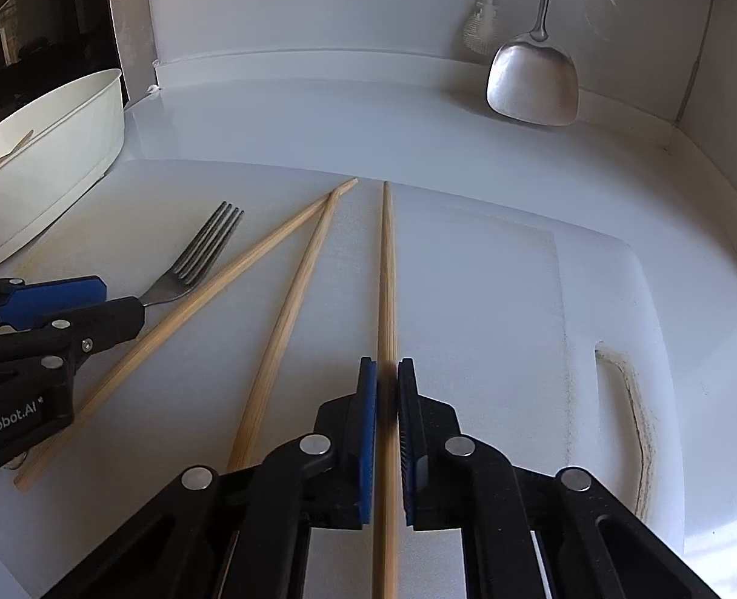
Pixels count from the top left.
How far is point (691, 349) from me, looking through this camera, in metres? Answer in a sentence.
From the look of it, point (691, 349) is 0.151 m from the camera.
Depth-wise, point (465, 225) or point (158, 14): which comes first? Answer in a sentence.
Of the two, point (465, 225) and point (158, 14), the one nearest the camera is point (465, 225).
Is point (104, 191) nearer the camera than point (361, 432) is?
No
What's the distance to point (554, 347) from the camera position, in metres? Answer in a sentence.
The estimated depth of point (554, 347) from the camera is 0.143 m.
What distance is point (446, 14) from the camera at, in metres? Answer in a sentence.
Point (446, 14) sits 0.325 m from the camera.
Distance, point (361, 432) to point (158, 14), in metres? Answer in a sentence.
The actual distance between point (361, 432) and point (158, 14) is close to 0.612 m.
